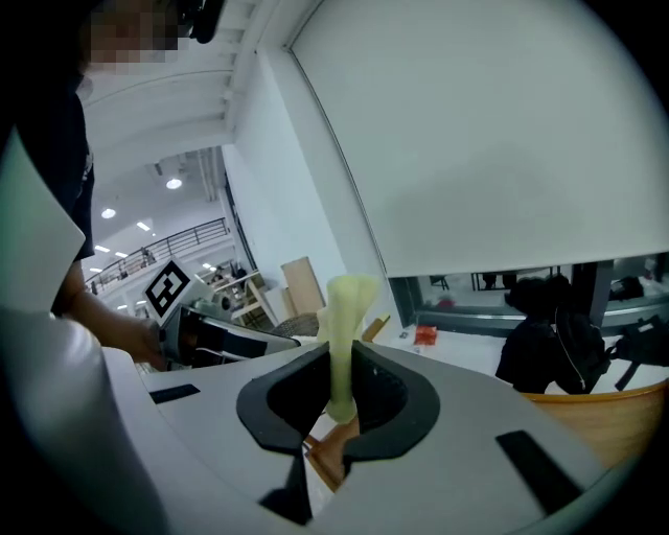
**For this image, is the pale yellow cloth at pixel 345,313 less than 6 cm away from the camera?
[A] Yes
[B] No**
B

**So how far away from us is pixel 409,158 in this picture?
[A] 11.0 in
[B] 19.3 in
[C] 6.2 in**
B

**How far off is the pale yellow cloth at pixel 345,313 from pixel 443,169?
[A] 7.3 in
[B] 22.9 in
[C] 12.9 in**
B

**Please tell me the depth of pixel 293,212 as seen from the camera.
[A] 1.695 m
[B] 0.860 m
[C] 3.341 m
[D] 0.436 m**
B

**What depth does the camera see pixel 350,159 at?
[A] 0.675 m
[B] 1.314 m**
A

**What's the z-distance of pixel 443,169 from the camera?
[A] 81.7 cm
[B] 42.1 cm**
B

